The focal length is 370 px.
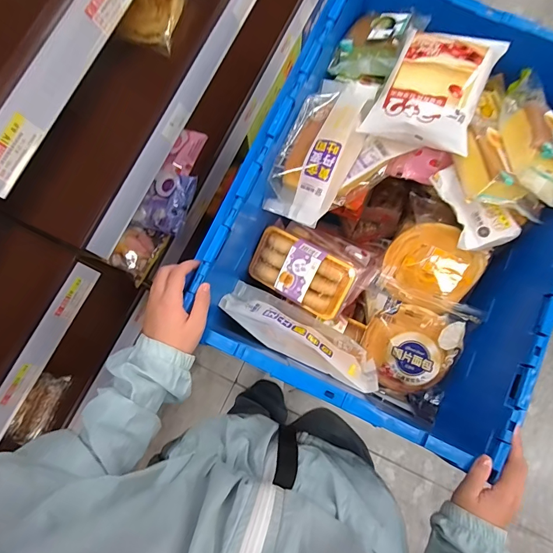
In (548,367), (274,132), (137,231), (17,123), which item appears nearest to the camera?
(17,123)

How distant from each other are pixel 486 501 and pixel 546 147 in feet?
1.317

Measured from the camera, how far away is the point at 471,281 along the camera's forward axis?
1.766ft

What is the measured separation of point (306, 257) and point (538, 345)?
305 mm

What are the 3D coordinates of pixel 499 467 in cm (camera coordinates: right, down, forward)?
(24.4, 20.8, 40.5)

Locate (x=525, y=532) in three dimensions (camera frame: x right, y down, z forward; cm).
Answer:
(79.9, 82.1, 118.3)

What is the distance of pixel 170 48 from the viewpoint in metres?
0.629

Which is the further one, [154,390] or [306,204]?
[306,204]

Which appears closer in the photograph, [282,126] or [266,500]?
[266,500]

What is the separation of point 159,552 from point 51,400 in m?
0.686

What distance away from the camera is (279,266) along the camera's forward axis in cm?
57.4

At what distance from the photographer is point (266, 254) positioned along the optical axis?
584 mm

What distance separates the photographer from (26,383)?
21.70 inches

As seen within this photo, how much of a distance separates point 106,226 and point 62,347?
14.42 inches

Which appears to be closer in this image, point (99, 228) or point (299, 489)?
point (299, 489)

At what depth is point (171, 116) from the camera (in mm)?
617

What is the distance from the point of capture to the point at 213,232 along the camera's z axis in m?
0.456

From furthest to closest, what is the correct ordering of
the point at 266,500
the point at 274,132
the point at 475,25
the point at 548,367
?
the point at 548,367, the point at 475,25, the point at 274,132, the point at 266,500

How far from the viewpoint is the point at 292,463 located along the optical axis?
40.0 centimetres

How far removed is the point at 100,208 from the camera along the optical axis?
1.881 ft

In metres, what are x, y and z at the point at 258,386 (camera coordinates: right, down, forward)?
(-0.059, 0.360, 1.227)

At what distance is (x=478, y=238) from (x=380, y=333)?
0.184 metres

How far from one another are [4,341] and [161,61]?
520 millimetres
